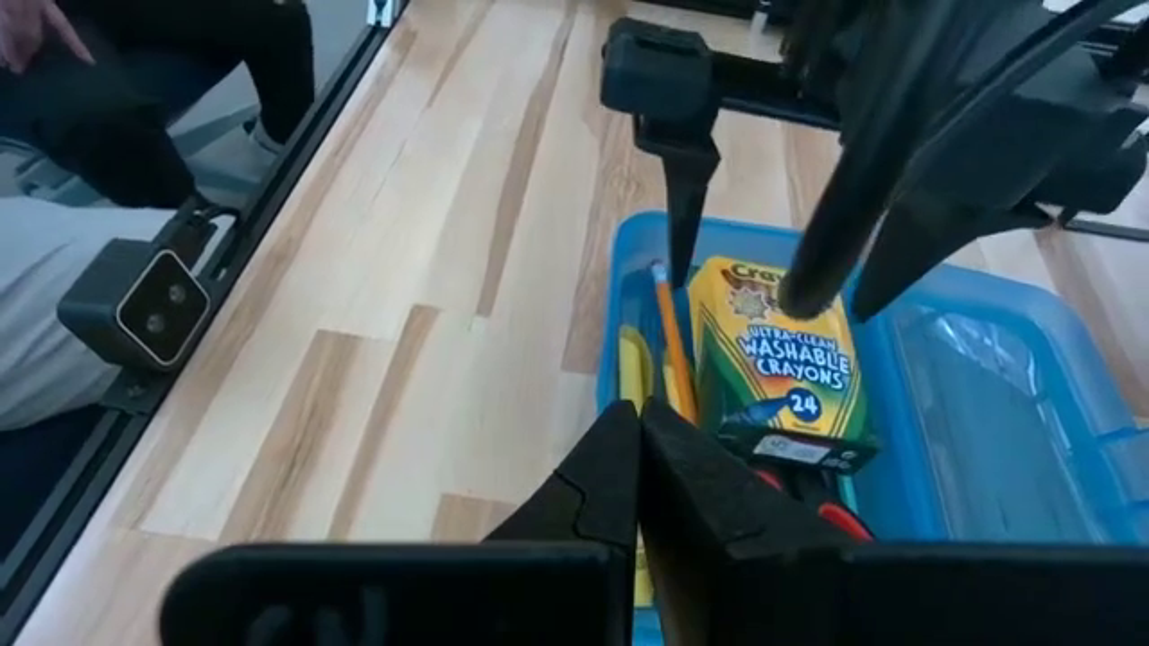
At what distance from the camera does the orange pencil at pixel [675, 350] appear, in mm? The depth is 288 millimetres.
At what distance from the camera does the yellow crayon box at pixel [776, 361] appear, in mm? The depth is 257 millimetres.
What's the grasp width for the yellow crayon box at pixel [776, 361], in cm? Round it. About 7 centimetres across.
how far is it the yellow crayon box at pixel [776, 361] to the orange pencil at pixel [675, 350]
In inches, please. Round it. Approximately 2 inches.
